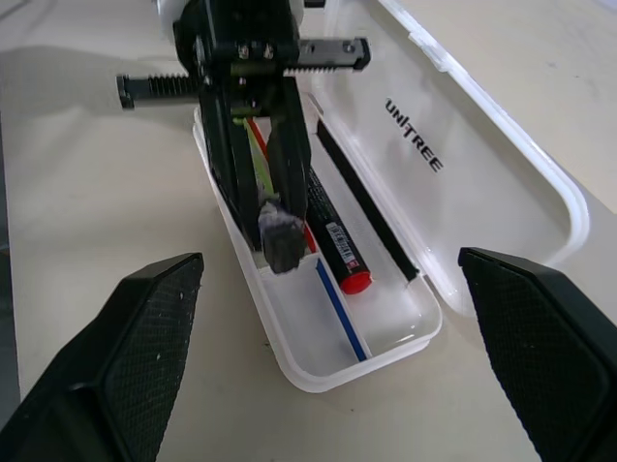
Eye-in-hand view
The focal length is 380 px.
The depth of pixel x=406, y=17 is 193 mm.
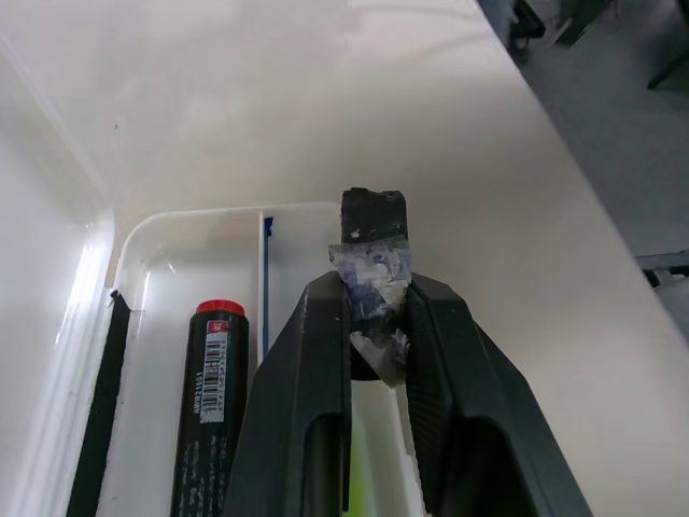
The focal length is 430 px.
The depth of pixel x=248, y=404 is 63 mm.
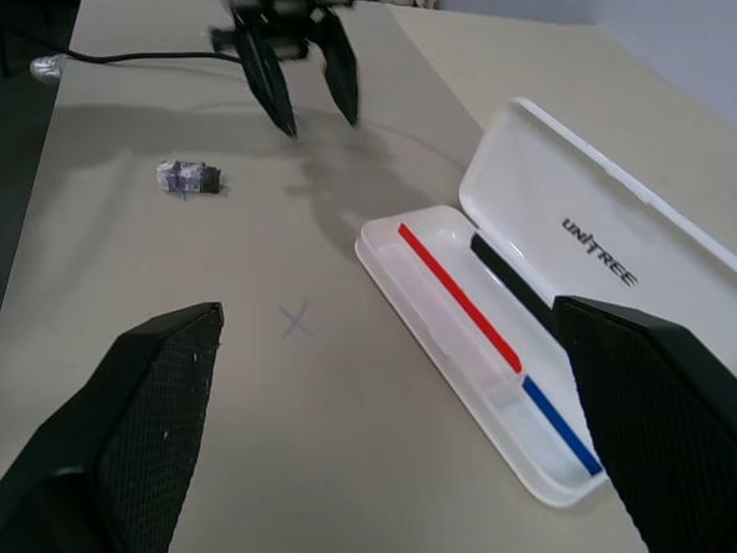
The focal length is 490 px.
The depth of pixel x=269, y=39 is 291 mm.
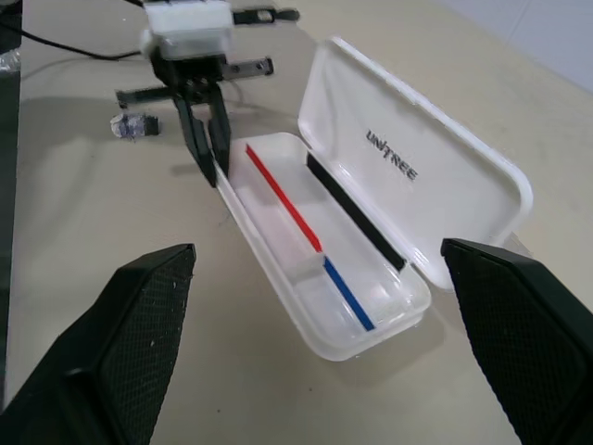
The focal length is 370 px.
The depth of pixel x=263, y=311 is 225 mm.
